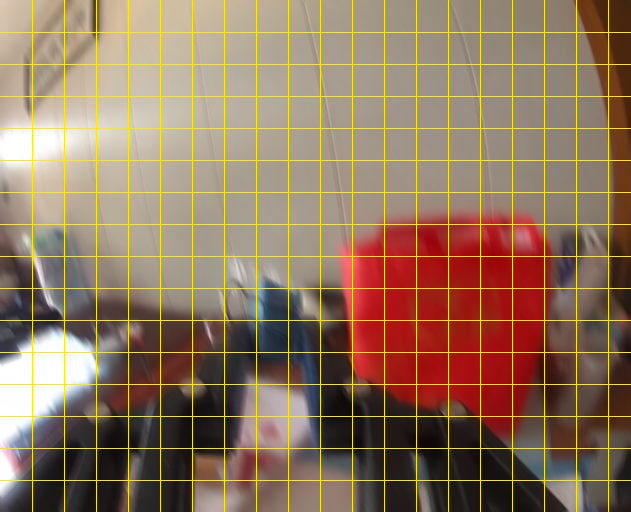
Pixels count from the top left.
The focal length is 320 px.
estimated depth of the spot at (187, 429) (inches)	2.7
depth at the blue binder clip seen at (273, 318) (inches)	5.0
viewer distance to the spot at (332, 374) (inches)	3.7
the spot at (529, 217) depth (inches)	25.9
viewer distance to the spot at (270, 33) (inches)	29.0
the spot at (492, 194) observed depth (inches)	26.9
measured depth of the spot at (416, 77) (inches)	25.9
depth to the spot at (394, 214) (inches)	31.2
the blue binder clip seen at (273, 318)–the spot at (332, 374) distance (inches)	1.6
